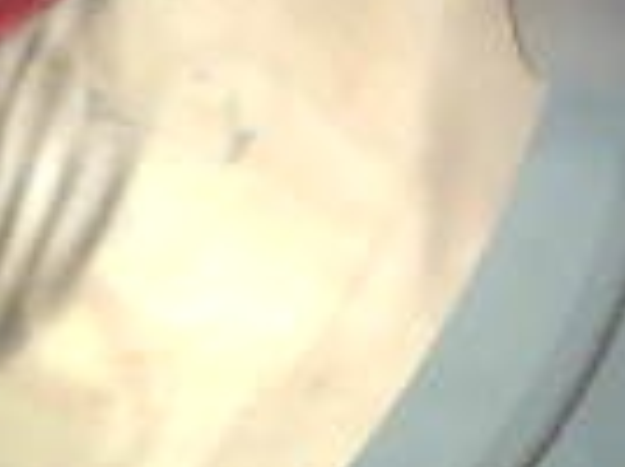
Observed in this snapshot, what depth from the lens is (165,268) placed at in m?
0.118

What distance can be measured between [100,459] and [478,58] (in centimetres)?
30.0

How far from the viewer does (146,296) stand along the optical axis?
0.385 ft

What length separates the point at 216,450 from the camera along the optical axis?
17.9 centimetres

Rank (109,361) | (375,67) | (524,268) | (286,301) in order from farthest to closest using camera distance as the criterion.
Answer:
(524,268), (286,301), (375,67), (109,361)

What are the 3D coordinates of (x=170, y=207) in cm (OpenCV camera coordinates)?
(-4.7, -0.8, 11.0)

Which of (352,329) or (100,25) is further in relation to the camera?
(352,329)

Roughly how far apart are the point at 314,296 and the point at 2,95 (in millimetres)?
150

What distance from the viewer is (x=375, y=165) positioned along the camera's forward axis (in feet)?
0.540

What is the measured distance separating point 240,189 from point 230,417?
12.5 centimetres

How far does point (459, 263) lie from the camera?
0.275 m

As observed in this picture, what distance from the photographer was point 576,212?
1.998 ft

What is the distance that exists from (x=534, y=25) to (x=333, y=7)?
0.177 metres

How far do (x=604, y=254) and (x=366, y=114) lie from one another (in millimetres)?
683

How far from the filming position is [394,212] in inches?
7.45

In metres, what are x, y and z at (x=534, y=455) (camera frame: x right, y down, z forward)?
(0.414, 0.433, 0.546)

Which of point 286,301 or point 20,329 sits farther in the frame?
point 286,301

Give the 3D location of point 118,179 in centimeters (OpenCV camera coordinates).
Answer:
(-5.8, -1.5, 9.6)

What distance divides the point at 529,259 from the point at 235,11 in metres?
0.735

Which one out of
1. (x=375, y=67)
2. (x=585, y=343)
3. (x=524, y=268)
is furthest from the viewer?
(x=524, y=268)

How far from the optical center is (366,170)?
16.2 cm

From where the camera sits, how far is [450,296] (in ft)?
0.947

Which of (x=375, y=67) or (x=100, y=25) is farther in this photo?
(x=375, y=67)
